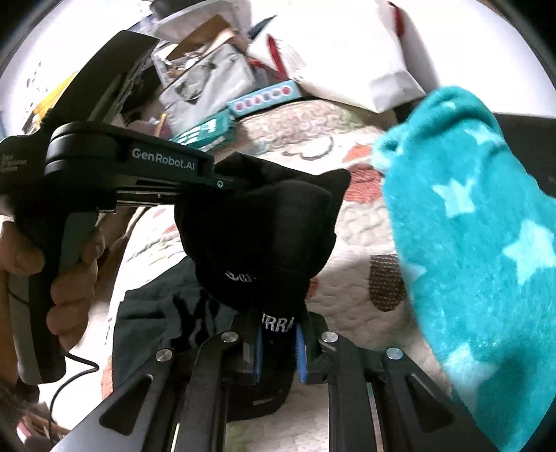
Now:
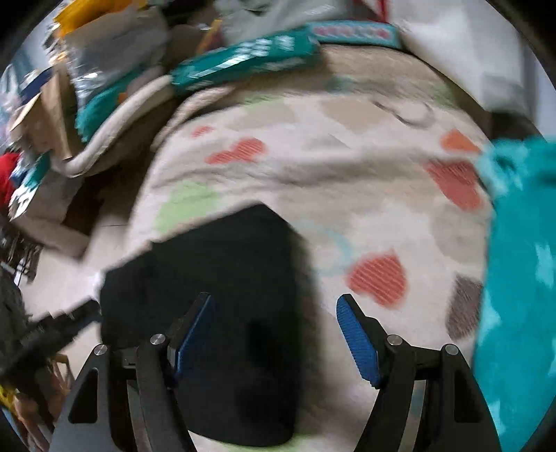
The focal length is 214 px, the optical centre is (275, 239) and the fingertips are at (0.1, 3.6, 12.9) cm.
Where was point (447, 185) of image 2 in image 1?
[349, 191]
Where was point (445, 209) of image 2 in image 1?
[348, 210]
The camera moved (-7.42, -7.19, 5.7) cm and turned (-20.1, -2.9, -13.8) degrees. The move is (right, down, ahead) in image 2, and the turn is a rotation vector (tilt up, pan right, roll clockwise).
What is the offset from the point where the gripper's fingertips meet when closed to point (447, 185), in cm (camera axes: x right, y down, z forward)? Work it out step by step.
Same point in image 1: (349, 191)
Lens distortion: too large to triangulate
Estimated depth ≈ 20.5 cm
Right of the camera ≈ 22.4 cm
Down from the camera ≈ -7.1 cm
Offset = (right, down, depth) - fingertips = (22.4, -7.1, 20.5) - (0.1, 3.6, 12.9) = (22.3, -10.7, 7.6) cm
Between the fingers? no
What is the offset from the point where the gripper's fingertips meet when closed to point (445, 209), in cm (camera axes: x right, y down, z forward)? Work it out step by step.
Same point in image 1: (348, 210)
Lens distortion: too large to triangulate
Estimated depth ≈ 20.1 cm
Right of the camera ≈ 21.1 cm
Down from the camera ≈ -3.7 cm
Offset = (right, down, depth) - fingertips = (21.1, -3.7, 20.1) - (0.1, 3.6, 12.9) = (21.0, -7.3, 7.2) cm
Between the fingers? no
